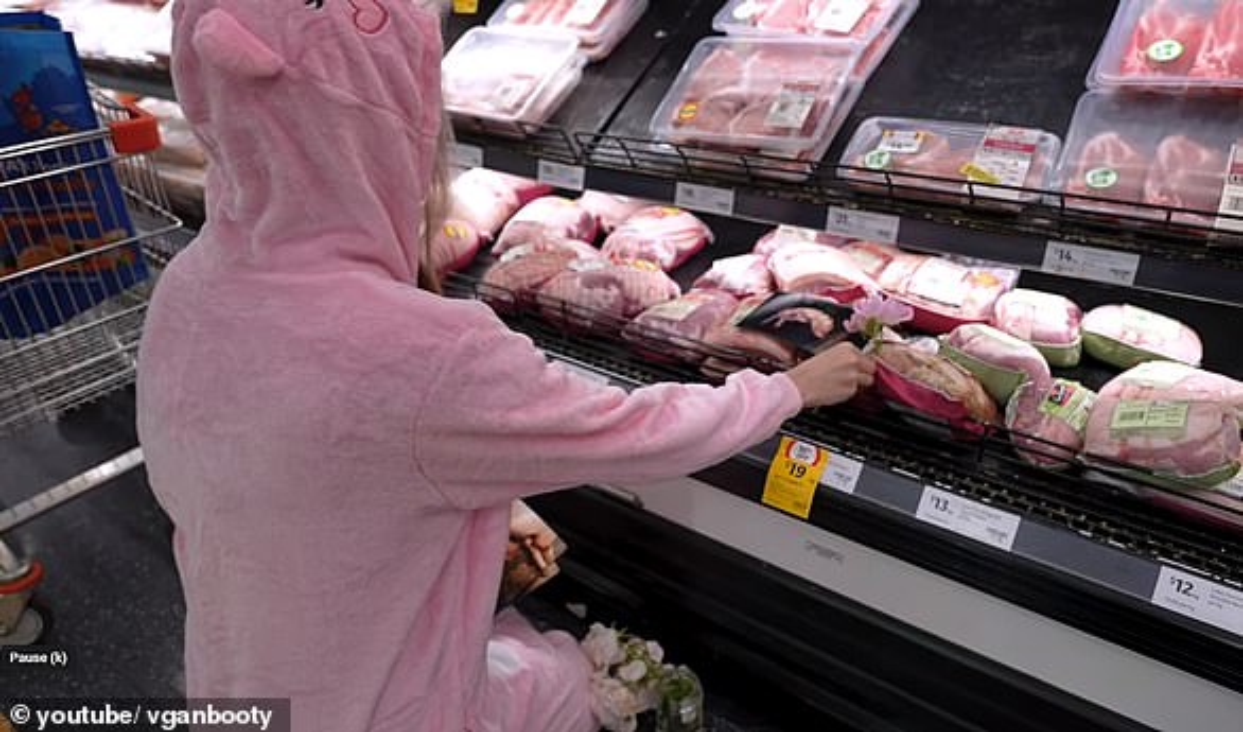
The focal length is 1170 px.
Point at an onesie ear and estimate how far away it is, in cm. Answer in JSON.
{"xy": [234, 47], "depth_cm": 102.7}
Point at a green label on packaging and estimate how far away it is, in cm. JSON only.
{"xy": [1150, 416], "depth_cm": 131.3}
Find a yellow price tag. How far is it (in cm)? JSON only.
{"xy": [794, 476], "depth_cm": 145.7}
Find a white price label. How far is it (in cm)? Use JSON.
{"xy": [968, 518], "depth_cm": 133.1}
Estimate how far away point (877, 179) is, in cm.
141.2
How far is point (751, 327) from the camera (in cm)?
156.0
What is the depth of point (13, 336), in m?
1.754
